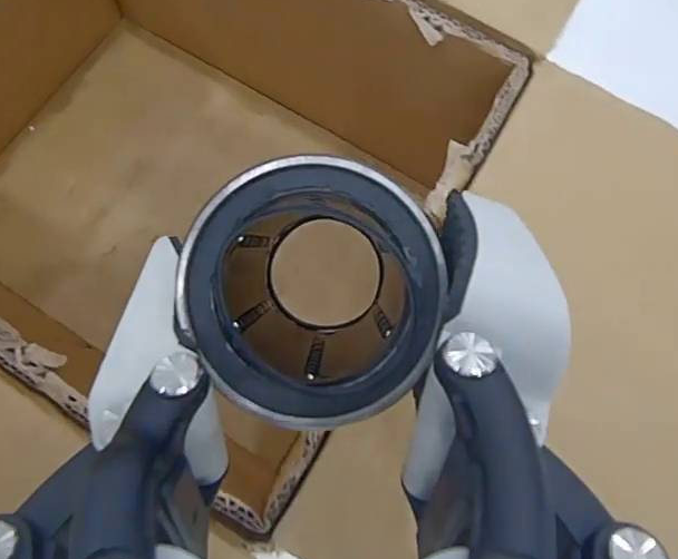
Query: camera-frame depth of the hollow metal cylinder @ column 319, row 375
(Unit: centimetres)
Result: 10.3 cm
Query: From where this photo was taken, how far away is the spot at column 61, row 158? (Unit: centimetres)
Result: 37.2 cm
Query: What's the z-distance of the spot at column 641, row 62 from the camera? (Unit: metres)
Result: 1.169 m
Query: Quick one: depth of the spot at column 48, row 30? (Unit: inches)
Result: 13.5 in
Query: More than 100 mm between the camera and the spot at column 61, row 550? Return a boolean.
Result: False
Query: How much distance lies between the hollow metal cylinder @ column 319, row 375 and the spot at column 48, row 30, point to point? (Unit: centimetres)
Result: 36.2 cm
